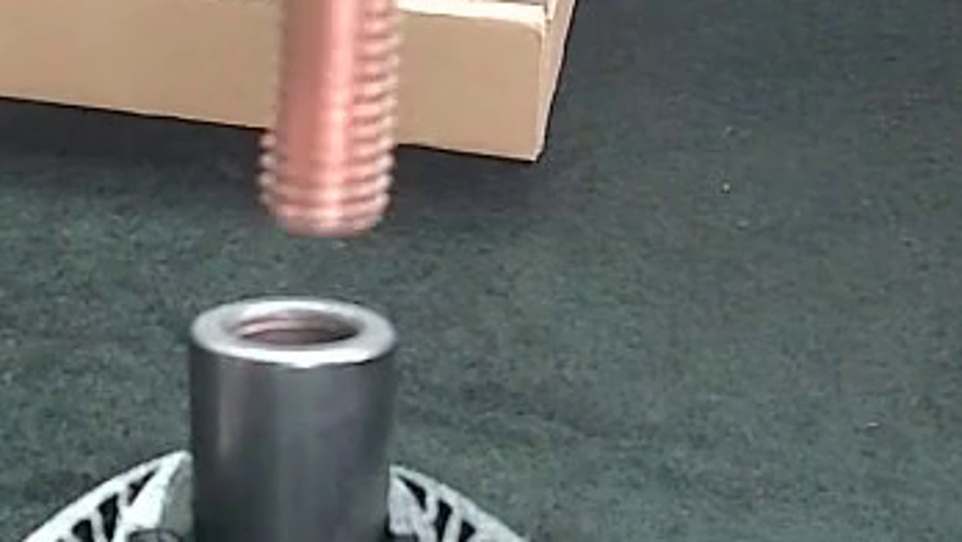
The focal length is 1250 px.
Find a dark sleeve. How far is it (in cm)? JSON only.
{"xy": [291, 402], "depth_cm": 11.2}
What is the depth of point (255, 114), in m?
0.321
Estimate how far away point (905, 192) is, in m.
0.297
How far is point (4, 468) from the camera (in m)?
0.259
